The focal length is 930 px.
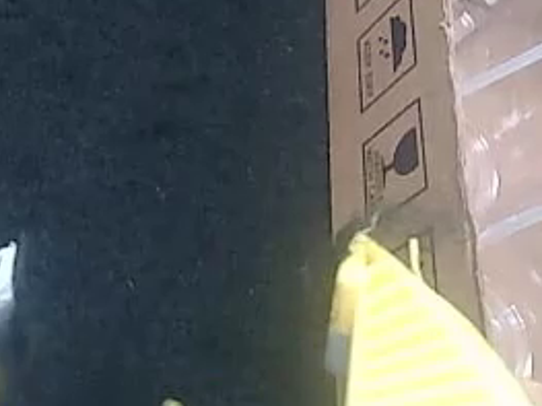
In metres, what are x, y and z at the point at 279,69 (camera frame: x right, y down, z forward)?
(0.002, -0.036, 0.255)

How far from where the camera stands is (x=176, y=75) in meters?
0.24

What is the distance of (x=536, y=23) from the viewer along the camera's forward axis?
23.7 cm

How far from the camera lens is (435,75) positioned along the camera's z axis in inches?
8.18

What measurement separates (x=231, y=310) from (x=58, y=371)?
4.4cm

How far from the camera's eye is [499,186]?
0.27 m

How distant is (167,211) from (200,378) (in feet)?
0.13

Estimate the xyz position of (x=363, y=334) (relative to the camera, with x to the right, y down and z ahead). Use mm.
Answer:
(11, 16, 120)

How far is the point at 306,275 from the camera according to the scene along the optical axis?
9.05 inches

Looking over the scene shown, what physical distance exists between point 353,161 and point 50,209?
2.99 inches

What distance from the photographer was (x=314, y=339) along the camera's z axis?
223 millimetres

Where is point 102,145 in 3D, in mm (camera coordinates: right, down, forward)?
(-39, -13, 217)

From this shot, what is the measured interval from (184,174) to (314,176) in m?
0.04

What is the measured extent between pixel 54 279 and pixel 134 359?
2.4 cm

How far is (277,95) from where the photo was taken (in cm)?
25.0

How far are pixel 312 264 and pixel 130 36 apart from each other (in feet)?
0.24

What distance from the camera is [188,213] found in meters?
0.22

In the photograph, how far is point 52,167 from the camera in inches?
8.18
